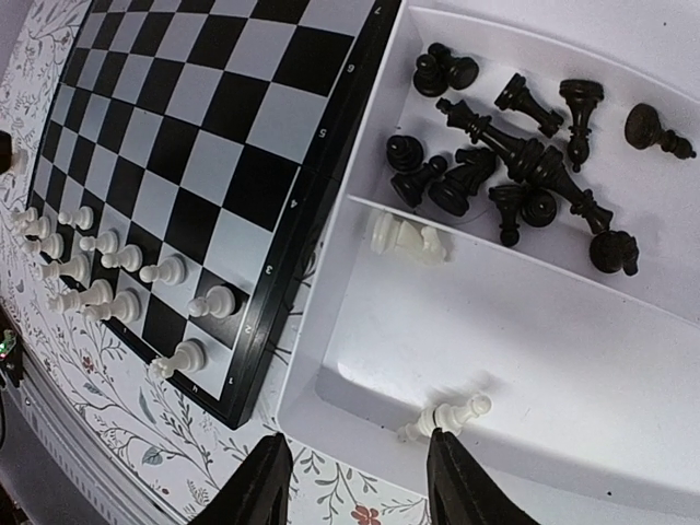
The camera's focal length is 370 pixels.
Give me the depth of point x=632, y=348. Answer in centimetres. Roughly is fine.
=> 13 centimetres
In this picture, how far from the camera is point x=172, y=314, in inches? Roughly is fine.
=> 7 inches
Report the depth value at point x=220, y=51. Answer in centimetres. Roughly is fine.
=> 17 centimetres
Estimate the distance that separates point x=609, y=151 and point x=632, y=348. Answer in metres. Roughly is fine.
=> 0.09 metres
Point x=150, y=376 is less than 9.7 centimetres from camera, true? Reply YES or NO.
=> NO
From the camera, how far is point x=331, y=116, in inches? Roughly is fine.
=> 6 inches
